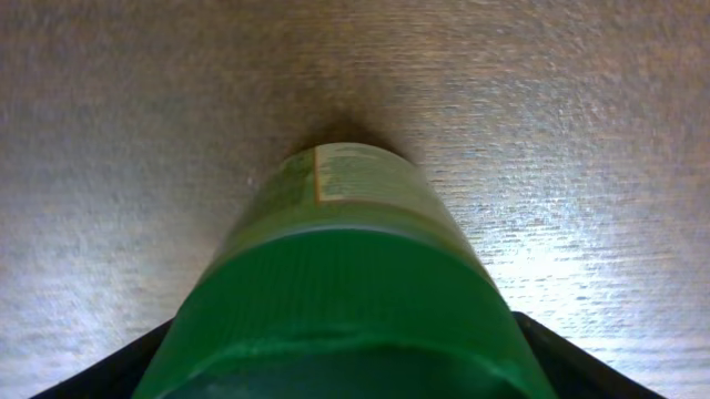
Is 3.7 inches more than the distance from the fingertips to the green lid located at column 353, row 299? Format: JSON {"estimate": true}
